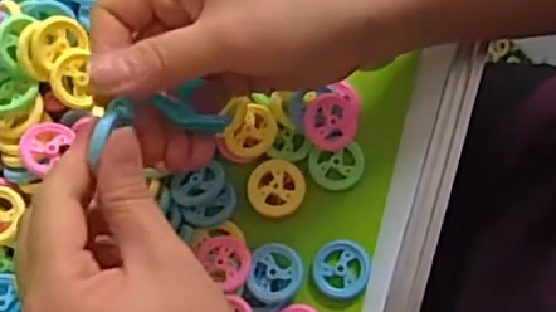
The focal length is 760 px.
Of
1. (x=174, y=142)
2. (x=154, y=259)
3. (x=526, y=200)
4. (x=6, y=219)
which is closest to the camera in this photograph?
(x=154, y=259)

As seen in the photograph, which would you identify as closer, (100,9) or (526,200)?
(100,9)

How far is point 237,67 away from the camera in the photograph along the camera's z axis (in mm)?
327

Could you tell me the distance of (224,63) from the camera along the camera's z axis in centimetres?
32.4

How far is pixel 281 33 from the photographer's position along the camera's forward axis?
32.7cm

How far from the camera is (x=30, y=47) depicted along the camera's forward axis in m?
0.389

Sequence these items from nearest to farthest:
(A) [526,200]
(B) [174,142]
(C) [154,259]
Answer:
1. (C) [154,259]
2. (B) [174,142]
3. (A) [526,200]

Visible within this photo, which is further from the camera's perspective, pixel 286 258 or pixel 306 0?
pixel 286 258

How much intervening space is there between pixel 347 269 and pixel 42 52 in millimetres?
191

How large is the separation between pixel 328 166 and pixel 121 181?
0.132 m

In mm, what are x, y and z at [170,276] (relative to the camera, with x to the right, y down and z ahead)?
(-42, 48, 305)

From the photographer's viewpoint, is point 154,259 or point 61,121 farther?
point 61,121

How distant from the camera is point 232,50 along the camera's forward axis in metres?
0.322

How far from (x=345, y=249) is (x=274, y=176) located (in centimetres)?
5.3

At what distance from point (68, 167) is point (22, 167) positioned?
92mm

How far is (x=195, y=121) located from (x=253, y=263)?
0.089 metres

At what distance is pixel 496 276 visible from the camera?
47.9 centimetres

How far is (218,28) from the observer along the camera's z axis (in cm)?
32.1

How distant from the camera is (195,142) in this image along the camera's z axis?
1.124 feet

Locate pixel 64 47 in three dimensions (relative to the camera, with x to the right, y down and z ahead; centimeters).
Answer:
(-10.9, -5.6, 39.5)

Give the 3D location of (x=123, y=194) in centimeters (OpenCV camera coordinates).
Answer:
(-6.2, 1.5, 30.8)

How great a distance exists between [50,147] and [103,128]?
9.3 centimetres

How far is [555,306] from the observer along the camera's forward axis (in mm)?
392
